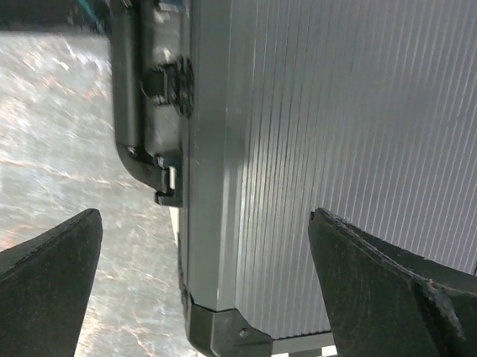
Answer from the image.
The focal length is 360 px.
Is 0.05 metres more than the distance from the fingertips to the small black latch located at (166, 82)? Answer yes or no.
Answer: no
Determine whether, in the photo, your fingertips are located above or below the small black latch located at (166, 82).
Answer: below
